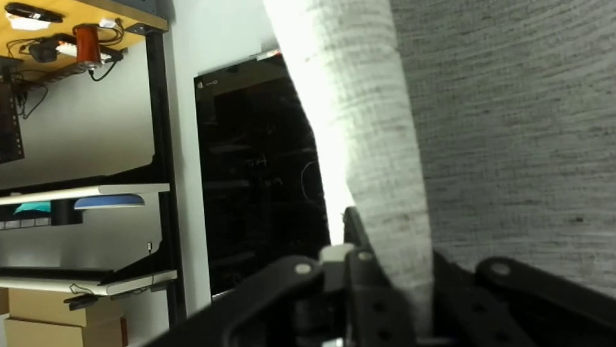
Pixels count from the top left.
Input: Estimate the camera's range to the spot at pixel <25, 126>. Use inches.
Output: 92.8 in.
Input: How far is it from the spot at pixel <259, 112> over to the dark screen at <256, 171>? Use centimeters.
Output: 21.4 cm.
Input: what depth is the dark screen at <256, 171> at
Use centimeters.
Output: 162.3 cm.
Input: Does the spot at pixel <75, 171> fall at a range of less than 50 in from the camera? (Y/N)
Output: N.
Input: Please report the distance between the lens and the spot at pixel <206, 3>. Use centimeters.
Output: 183.0 cm.
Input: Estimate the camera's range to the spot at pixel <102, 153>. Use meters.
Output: 2.024 m.
